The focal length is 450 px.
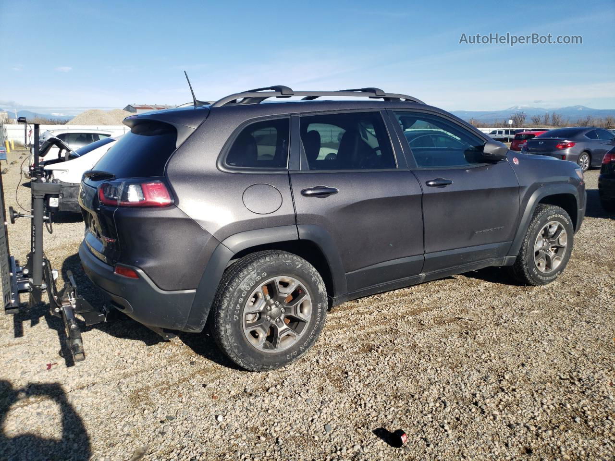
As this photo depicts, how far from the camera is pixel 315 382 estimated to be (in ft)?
9.99

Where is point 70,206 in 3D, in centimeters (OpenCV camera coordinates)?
(-422, -43, 803)

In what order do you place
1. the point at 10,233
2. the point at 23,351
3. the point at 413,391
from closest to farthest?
the point at 413,391 → the point at 23,351 → the point at 10,233

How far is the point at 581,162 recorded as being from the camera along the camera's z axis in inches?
592

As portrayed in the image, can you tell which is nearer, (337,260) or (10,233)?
(337,260)

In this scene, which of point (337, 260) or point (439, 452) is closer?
point (439, 452)

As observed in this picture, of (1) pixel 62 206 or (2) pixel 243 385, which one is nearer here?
(2) pixel 243 385

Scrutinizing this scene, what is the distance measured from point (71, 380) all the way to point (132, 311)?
76 cm

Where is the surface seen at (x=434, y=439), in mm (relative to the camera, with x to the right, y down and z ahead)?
(698, 1147, 2475)

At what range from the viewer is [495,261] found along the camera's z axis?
14.2ft

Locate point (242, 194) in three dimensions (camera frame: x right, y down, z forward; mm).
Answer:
(-426, -237, 2947)

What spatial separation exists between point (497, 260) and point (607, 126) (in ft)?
149

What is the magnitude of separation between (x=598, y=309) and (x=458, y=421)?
7.82 ft

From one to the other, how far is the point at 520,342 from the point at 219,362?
7.63 ft

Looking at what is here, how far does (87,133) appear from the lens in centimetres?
1678

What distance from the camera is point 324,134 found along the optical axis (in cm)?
350

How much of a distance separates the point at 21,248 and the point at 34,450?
4.97 meters

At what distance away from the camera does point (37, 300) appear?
137 inches

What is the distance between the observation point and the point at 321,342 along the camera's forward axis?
3602 millimetres

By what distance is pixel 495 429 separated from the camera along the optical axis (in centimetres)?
254

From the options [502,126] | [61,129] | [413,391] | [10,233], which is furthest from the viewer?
[502,126]

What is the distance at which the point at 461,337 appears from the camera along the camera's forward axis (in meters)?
3.63

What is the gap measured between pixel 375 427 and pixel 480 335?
4.94 feet
